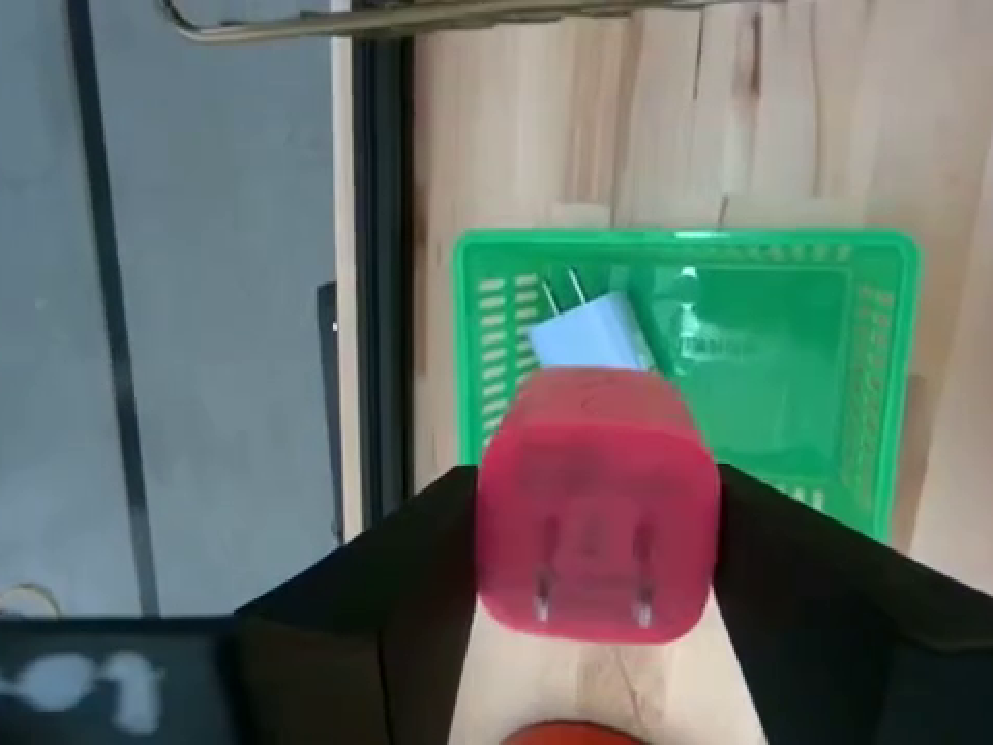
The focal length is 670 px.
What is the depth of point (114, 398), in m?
1.392
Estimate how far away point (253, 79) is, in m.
1.099
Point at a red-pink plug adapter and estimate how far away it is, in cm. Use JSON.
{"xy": [598, 479], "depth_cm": 9.0}
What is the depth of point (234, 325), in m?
1.233
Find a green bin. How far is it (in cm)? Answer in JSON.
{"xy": [772, 309], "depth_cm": 25.7}
